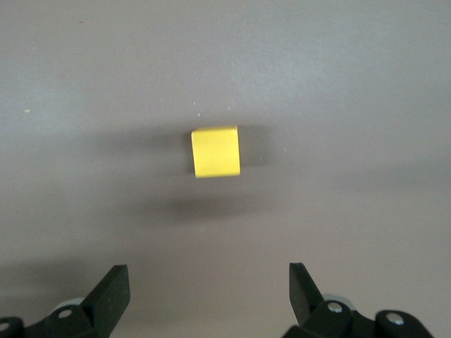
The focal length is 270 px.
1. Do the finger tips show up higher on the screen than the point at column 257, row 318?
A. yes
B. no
A. yes
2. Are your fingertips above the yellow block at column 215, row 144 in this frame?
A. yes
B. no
B. no
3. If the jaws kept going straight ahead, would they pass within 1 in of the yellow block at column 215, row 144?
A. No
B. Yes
A. No
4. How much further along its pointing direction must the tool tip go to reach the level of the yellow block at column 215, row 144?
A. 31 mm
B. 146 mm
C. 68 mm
B. 146 mm
